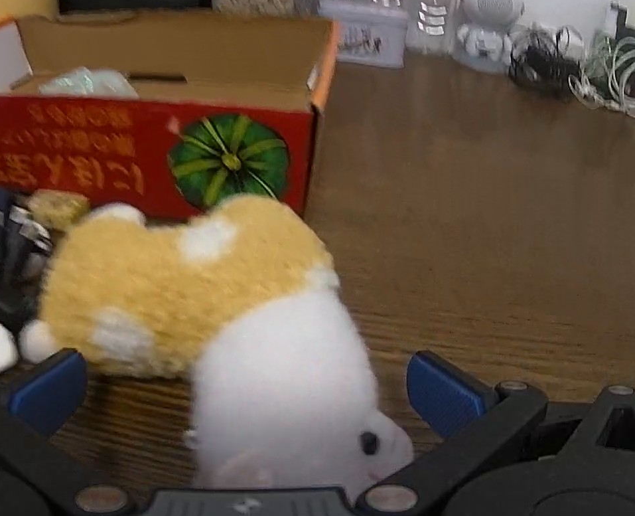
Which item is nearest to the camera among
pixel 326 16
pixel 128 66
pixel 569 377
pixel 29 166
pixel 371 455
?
pixel 371 455

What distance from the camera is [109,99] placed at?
21.1cm

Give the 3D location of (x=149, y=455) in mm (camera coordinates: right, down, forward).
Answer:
(-55, 68, 151)

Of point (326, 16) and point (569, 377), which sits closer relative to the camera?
point (569, 377)

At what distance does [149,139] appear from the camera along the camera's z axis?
0.740 feet

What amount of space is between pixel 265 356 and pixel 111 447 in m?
0.071

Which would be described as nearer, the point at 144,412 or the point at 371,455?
the point at 371,455

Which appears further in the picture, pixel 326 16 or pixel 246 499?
pixel 326 16

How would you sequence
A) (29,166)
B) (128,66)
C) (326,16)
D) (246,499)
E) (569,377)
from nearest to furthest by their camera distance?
(246,499) → (569,377) → (29,166) → (128,66) → (326,16)

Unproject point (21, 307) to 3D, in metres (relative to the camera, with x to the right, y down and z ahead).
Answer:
(-0.122, 0.022, 0.178)

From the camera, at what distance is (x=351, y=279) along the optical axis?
237 mm

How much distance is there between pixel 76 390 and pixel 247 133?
0.475 feet

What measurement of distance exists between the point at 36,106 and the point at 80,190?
0.054 meters

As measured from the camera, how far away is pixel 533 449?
0.278ft

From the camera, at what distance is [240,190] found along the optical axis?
0.790 ft

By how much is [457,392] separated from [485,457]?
41 mm

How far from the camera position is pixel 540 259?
0.267 metres

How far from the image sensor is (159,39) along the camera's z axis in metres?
0.406

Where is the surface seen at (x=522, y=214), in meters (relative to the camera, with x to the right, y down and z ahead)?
(0.136, -0.027, 0.305)

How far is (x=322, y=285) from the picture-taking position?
0.496ft

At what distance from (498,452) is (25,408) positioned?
0.303 ft

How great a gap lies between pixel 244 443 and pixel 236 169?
6.03 inches

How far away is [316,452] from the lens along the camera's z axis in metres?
0.112
